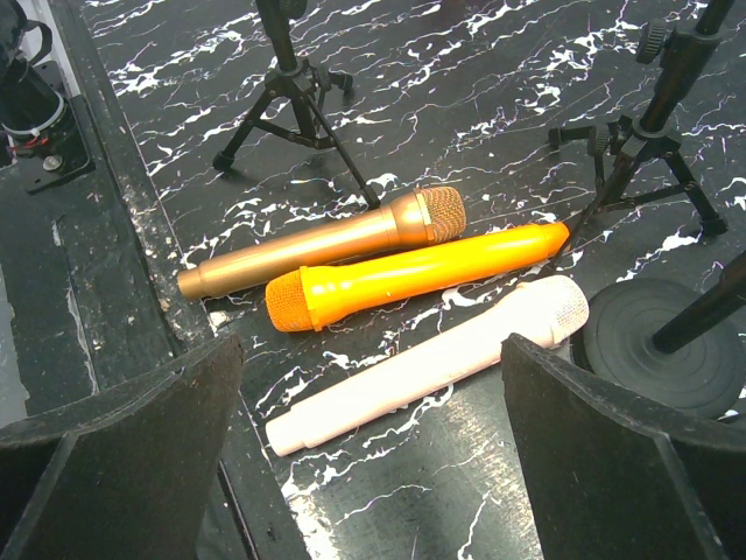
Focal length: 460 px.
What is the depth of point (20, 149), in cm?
48.0
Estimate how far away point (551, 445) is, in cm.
10.7
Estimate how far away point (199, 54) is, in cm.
53.0
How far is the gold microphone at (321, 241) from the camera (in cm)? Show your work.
Physical span: about 23.2 cm
Edges: (177, 276), (463, 207)
Span in the image = sqrt((463 - 177)^2 + (276 - 207)^2) = 294 px
Depth = focal length * physical span / span in the image = 460 * 23.2 / 294 = 36.3 cm
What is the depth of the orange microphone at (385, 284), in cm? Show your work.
Physical span: about 21.8 cm
Edges: (268, 306), (553, 254)
Span in the image = sqrt((553 - 268)^2 + (306 - 254)^2) = 290 px
Depth = focal length * physical span / span in the image = 460 * 21.8 / 290 = 34.6 cm
